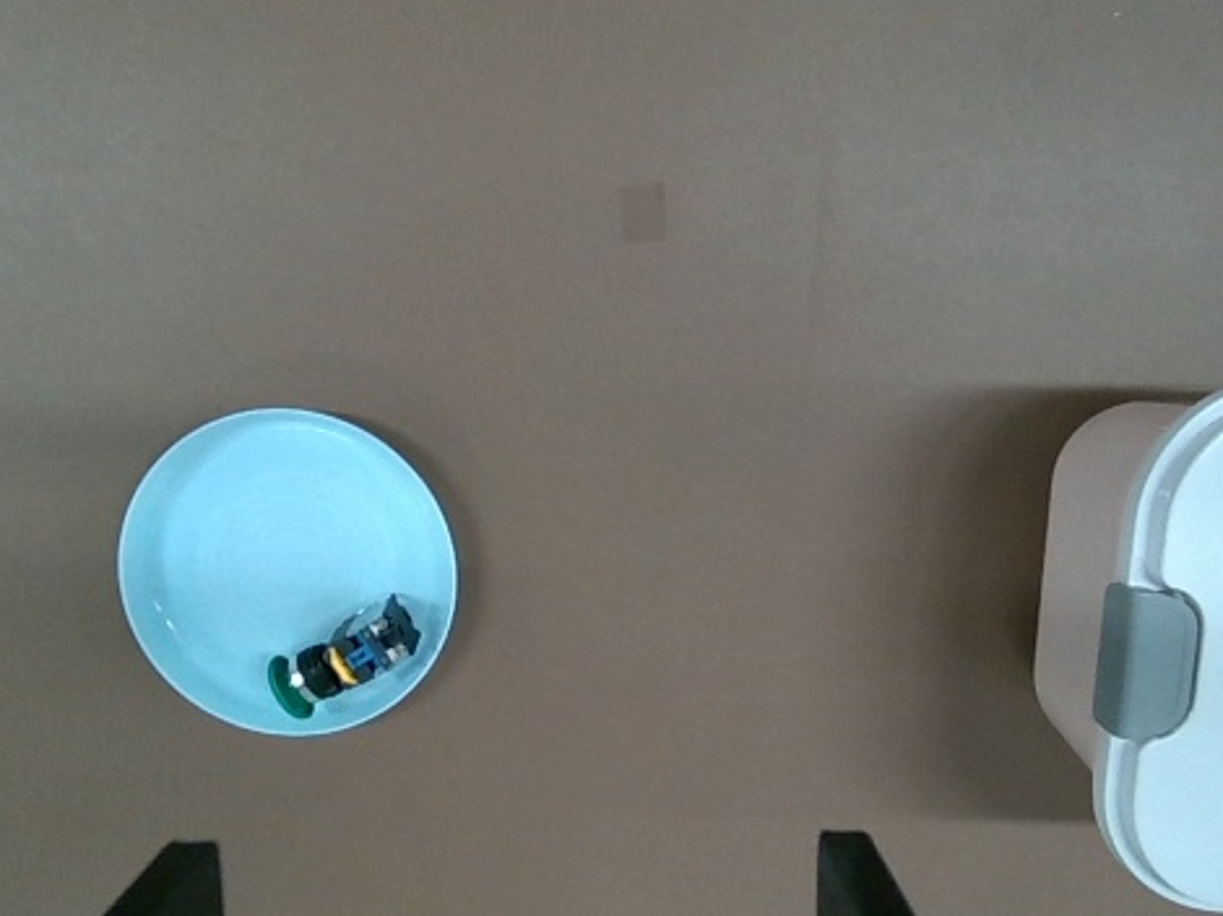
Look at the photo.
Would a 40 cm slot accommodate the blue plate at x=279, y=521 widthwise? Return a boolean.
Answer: true
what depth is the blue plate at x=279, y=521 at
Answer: 55.1 cm
